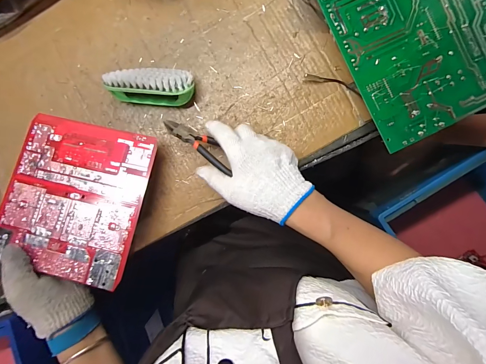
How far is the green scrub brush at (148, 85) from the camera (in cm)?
38.6
